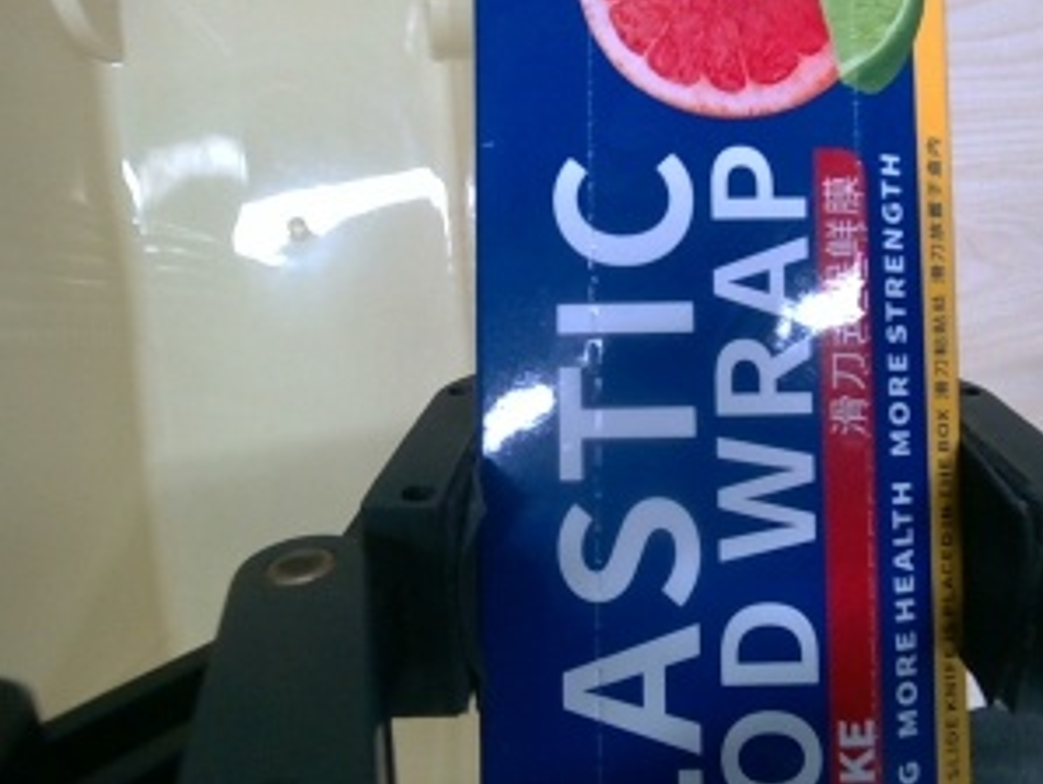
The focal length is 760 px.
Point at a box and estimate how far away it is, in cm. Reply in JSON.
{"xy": [719, 379], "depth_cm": 8.2}
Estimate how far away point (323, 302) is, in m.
0.329
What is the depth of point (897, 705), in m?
0.080
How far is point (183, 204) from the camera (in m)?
0.315
